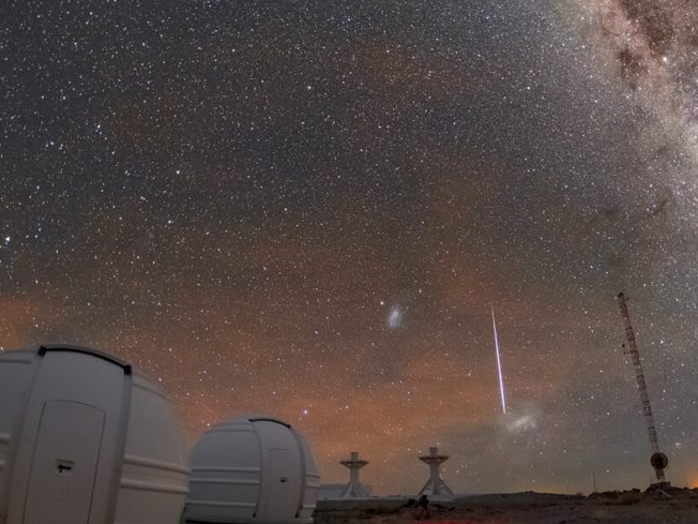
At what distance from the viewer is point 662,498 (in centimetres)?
3897

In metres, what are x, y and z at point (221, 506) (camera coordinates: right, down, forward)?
(-4.19, 8.08, 20.21)

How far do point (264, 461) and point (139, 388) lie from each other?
10253 mm

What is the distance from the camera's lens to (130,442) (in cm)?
1054

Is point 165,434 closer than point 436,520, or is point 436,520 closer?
point 165,434

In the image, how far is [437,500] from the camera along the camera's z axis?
55.8 meters

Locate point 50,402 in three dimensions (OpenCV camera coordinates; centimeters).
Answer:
(-482, 230, 1020)

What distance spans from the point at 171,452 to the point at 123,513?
1.47 m

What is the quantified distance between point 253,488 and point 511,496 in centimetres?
5116

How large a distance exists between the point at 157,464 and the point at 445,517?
26.8m

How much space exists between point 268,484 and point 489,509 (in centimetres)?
2245

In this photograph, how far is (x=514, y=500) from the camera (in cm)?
5594

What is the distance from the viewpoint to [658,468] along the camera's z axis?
59132 mm

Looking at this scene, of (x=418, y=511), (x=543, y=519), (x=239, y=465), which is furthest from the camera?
(x=418, y=511)

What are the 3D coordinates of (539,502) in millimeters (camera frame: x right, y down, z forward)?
(15600, 19727, 48907)

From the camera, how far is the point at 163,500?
36.5 feet

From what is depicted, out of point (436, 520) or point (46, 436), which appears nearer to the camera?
point (46, 436)

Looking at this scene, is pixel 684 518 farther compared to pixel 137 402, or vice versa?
pixel 684 518

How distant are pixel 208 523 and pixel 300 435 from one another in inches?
175

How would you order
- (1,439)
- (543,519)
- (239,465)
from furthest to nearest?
(543,519) → (239,465) → (1,439)

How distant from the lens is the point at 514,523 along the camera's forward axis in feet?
86.7

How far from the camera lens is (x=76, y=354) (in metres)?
11.4

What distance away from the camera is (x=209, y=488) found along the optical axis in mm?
20639
